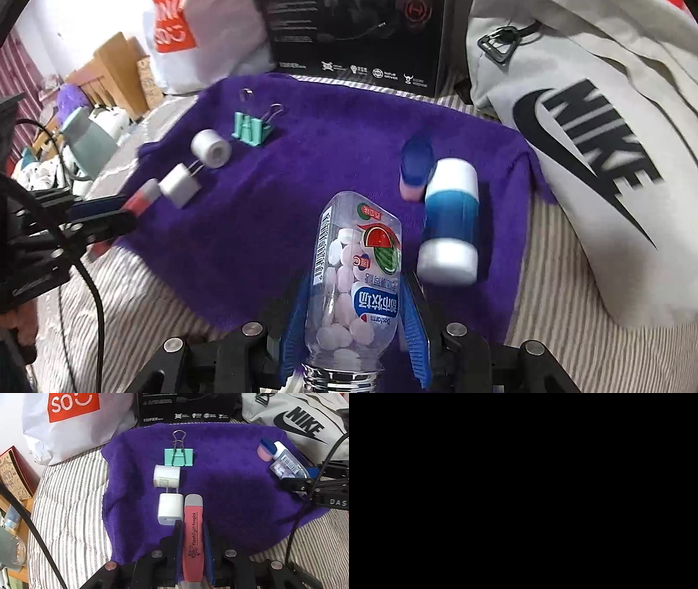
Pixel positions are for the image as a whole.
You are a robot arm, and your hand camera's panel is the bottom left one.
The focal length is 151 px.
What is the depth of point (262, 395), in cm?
26.4
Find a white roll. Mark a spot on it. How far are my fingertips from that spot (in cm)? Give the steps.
Where the fingertips would meet: pixel (192, 525), depth ≈ 13.1 cm
White roll: pixel (167, 477), depth ≈ 17.9 cm
Forward = object depth - fingertip depth = 17.9 - 13.1 = 4.8 cm
Right of the fingertips ≈ -3.0 cm
Down from the fingertips ≈ -4.6 cm
Total distance = √(forward² + right² + down²) = √(4.8² + (-3.0)² + (-4.6)²) = 7.3 cm
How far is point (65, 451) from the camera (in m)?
0.184
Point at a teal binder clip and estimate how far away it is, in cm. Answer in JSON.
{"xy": [179, 457], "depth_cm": 21.6}
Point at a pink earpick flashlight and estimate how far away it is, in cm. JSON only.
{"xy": [194, 537], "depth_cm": 10.8}
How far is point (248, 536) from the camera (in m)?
0.171
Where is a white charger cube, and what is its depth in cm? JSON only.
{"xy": [169, 509], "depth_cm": 15.4}
